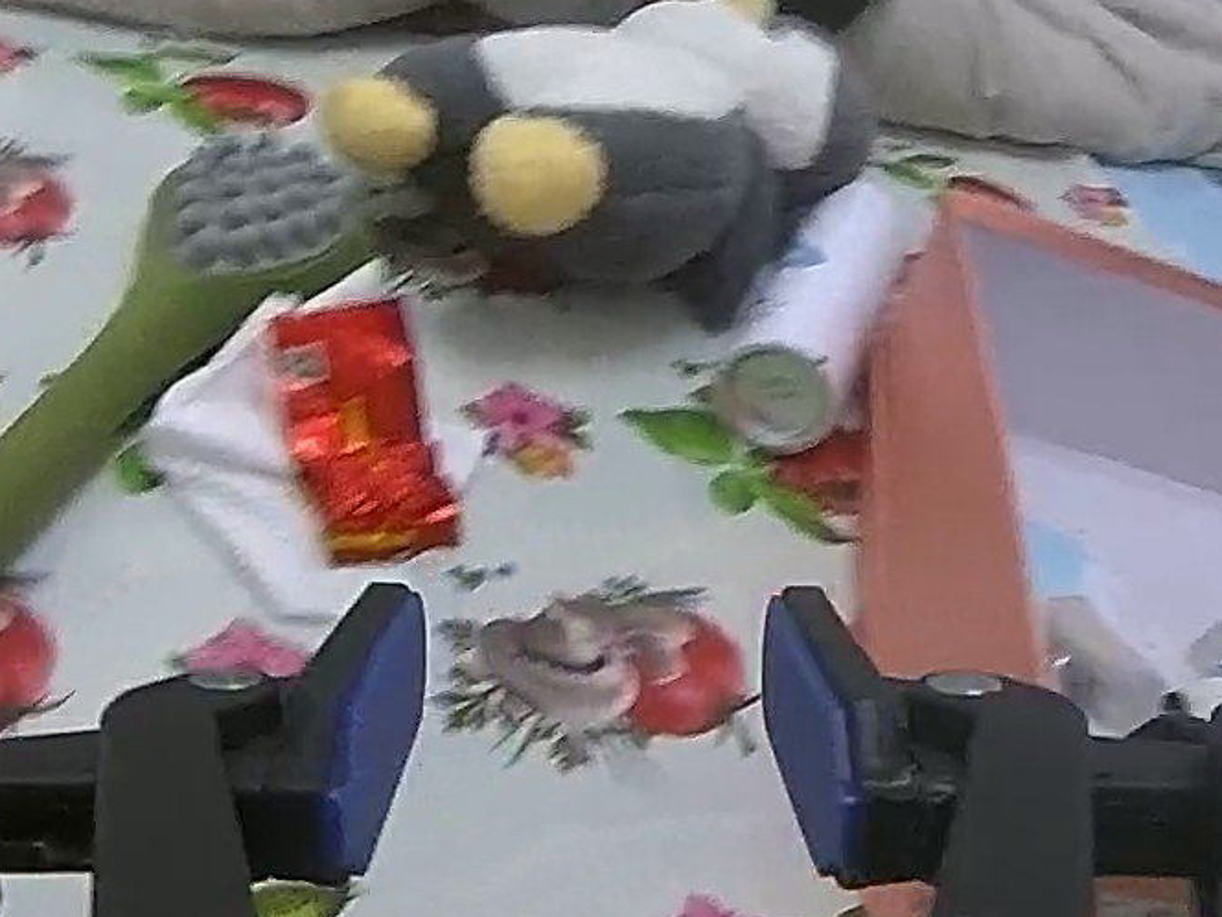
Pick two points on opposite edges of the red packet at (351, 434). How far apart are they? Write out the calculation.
Physical size: about 5.2 cm
Endpoints: (290, 452), (421, 415)
Size in the image = sqrt((421 - 290)^2 + (452 - 415)^2) = 136 px
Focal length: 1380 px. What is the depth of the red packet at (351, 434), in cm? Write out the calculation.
Depth = focal length * physical size / size in the image = 1380 * 5.2 / 136 = 52.8 cm
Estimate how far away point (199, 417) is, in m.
0.51
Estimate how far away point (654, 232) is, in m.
0.61
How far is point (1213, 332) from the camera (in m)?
0.64
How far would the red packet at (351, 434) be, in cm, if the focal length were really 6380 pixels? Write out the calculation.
Depth = focal length * physical size / size in the image = 6380 * 5.2 / 136 = 243.9 cm
